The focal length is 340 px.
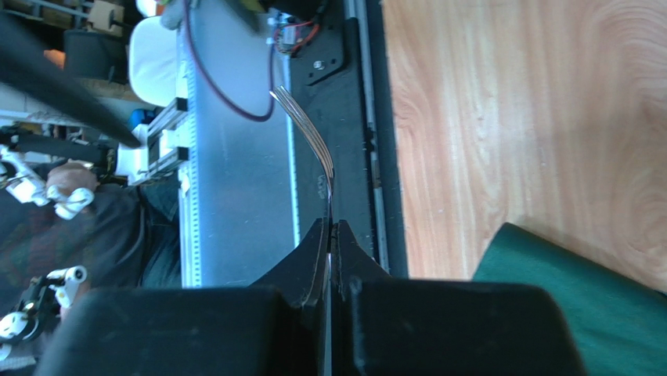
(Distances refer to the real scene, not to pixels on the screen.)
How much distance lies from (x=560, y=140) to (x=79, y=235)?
1.11 meters

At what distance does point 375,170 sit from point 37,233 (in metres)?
0.96

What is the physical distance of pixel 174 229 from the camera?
3.514 feet

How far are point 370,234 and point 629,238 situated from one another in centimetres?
19.6

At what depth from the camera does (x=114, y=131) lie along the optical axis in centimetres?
10.8

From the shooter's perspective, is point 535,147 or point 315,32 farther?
point 315,32

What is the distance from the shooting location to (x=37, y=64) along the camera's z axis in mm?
93

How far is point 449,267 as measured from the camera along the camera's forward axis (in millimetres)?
272

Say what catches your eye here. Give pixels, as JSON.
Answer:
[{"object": "fork", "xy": [308, 129]}]

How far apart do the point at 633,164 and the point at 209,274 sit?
633 millimetres

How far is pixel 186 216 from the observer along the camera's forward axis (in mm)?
750

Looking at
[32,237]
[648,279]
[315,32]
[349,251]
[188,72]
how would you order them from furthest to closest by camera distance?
[32,237]
[188,72]
[315,32]
[648,279]
[349,251]

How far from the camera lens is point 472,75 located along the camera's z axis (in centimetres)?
26.1

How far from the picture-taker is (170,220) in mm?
1067

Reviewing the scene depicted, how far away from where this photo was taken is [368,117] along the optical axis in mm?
347

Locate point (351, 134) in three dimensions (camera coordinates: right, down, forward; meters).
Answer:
(0.024, -0.054, 0.358)

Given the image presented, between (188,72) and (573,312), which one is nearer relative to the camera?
(573,312)

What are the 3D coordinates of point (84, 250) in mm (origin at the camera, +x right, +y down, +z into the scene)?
(-678, 179, 926)
